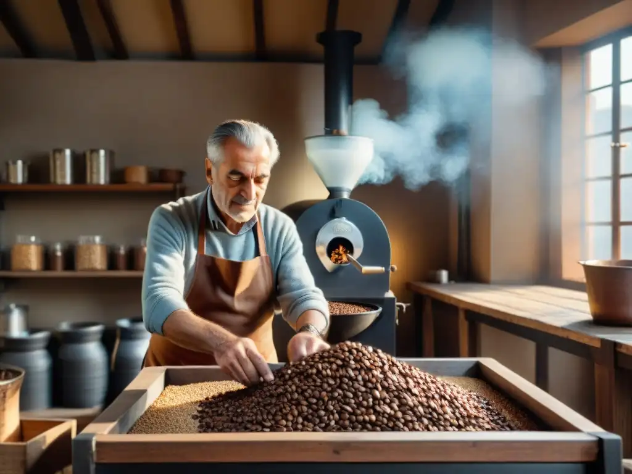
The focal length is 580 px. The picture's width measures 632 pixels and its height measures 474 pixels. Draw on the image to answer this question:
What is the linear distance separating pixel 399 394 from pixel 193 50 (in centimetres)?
382

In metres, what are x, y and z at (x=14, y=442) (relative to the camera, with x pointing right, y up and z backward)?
(-1.40, -0.95, -2.69)

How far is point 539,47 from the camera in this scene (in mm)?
3590

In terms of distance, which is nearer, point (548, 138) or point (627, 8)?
point (627, 8)

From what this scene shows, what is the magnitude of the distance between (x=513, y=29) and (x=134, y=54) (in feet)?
8.99

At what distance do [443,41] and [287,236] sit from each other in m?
2.67

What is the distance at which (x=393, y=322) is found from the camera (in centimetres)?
305

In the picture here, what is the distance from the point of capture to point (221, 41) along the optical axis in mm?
4332

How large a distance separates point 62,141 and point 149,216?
855 mm

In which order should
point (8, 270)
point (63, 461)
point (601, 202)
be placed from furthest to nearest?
1. point (8, 270)
2. point (601, 202)
3. point (63, 461)

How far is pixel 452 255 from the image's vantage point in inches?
173

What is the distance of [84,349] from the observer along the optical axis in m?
3.68

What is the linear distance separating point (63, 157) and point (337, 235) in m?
2.15

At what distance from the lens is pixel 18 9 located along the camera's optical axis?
4.09 meters

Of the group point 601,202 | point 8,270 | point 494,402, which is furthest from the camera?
point 8,270

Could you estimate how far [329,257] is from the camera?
9.98 feet

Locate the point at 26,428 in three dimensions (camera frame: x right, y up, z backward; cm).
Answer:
(-143, -95, -288)

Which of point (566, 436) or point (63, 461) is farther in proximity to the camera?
point (63, 461)

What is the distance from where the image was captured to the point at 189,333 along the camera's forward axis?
148cm

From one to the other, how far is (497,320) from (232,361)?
1850mm

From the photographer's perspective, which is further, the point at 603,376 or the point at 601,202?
the point at 601,202

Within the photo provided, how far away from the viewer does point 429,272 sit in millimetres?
4176

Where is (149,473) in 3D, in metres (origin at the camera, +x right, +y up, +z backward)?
(-0.28, -0.40, -0.97)
